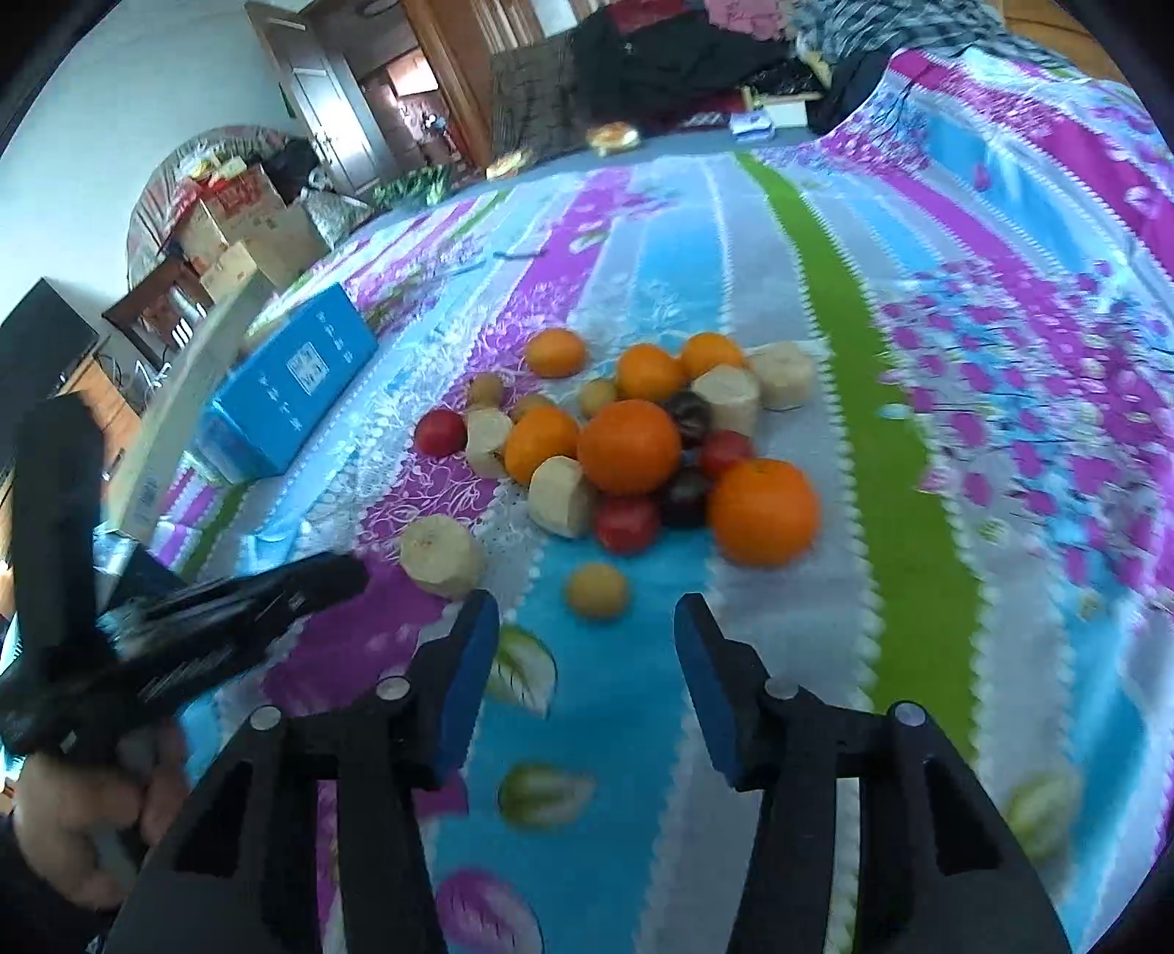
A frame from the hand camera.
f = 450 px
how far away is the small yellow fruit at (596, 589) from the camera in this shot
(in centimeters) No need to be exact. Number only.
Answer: 16
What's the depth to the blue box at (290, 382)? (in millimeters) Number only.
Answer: 300
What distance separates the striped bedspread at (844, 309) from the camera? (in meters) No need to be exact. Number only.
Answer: 0.24
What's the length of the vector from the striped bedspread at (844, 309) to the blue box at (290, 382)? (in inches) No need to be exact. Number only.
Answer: 16
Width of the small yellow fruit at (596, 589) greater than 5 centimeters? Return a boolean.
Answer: False
